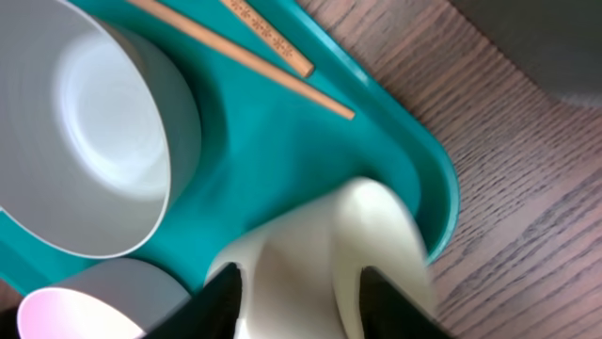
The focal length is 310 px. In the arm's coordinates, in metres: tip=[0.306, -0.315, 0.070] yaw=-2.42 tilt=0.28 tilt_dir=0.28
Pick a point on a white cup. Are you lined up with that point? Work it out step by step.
White cup: at (101, 123)
Going straight down, the gripper lands at: (334, 193)
Offset right in the picture ≈ -0.138 m
Offset up in the picture ≈ 0.029 m
Picture right, in the arm's axes = (cos(yaw), sin(yaw)) = (cos(-2.42), sin(-2.42)) = (-0.751, -0.661)
Picture up, in the arm's axes = (-sin(yaw), cos(yaw)) = (0.661, -0.751)
Move = offset right × picture right + offset up × picture up = -0.138 × (-0.751, -0.661) + 0.029 × (0.661, -0.751) = (0.123, 0.069) m
Target = tip + move = (0.306, -0.315) + (0.123, 0.069) = (0.429, -0.246) m
Distance to move = √(0.123² + 0.069²) = 0.141 m
Lined up (within 0.02 m)? 0.141 ≥ 0.02, so no
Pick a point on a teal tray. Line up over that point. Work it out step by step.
Teal tray: at (285, 150)
Going straight down, the gripper lands at: (334, 193)
Offset right in the picture ≈ -0.028 m
Offset up in the picture ≈ 0.020 m
Picture right, in the arm's axes = (cos(yaw), sin(yaw)) = (cos(-2.42), sin(-2.42)) = (-0.751, -0.661)
Picture up, in the arm's axes = (-sin(yaw), cos(yaw)) = (0.661, -0.751)
Move = offset right × picture right + offset up × picture up = -0.028 × (-0.751, -0.661) + 0.020 × (0.661, -0.751) = (0.034, 0.003) m
Target = tip + move = (0.306, -0.315) + (0.034, 0.003) = (0.340, -0.312) m
Distance to move = √(0.034² + 0.003²) = 0.034 m
Already lined up (within 0.02 m)? 0.034 ≥ 0.02, so no
